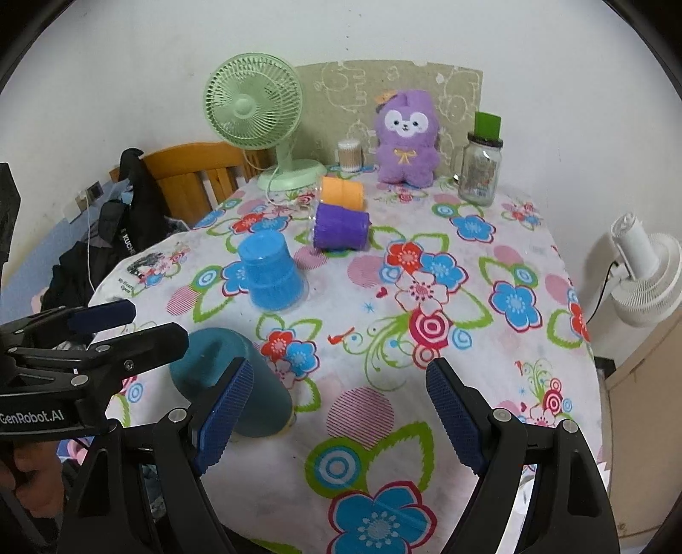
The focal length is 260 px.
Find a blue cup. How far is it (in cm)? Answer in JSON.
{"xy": [275, 285], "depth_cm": 27.6}
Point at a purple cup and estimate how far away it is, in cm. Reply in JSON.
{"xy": [339, 227], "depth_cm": 33.2}
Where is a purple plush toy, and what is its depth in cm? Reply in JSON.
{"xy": [406, 124], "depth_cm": 44.1}
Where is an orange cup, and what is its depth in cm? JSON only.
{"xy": [337, 191], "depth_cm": 40.1}
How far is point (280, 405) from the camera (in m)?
0.182
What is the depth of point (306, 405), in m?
0.223
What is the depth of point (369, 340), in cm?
26.6
